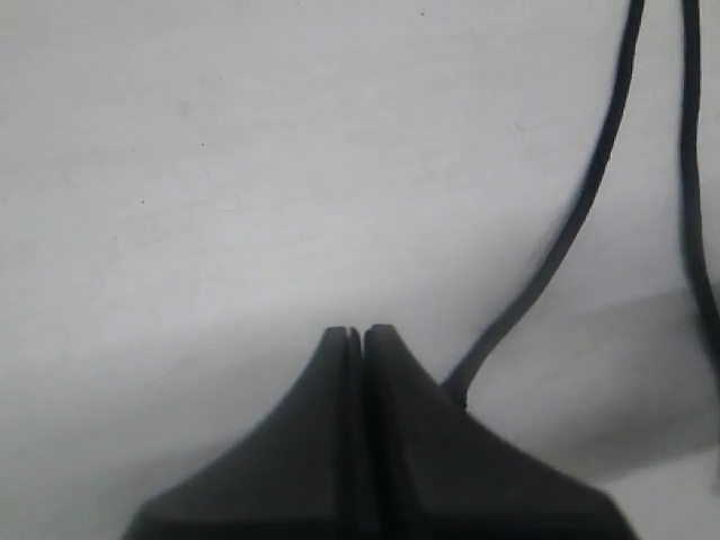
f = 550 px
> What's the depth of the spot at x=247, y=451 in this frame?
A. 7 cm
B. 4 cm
A.
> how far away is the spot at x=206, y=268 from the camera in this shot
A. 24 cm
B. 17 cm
A.
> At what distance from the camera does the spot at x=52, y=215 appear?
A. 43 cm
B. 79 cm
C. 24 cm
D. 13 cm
C.
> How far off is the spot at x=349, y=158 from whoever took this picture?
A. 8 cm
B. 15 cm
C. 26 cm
C.
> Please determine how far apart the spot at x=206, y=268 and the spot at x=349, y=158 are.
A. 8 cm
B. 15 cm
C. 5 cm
A.
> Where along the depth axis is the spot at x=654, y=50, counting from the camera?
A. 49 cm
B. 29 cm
B.
